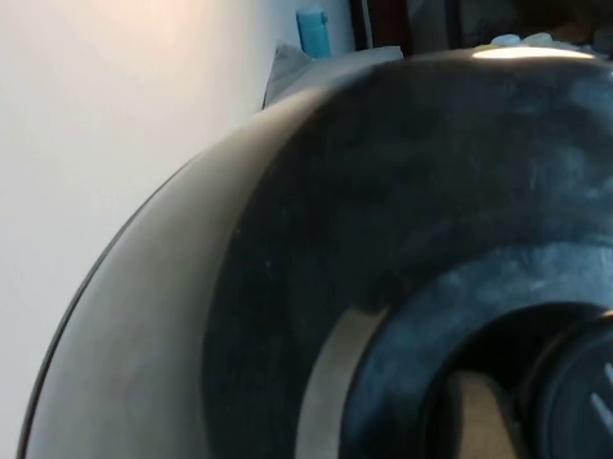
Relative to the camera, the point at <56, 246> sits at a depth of 61.3 cm.
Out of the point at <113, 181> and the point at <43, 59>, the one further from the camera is the point at <113, 181>.
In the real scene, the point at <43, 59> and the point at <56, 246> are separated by 14.7 cm, point to point.
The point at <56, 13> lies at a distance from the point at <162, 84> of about 21.3 cm.
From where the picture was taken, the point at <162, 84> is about 85.1 cm away.
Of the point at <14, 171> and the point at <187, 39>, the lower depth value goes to the point at <14, 171>.
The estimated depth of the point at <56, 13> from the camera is 64.4 cm.
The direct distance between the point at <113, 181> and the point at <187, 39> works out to 28.3 cm.
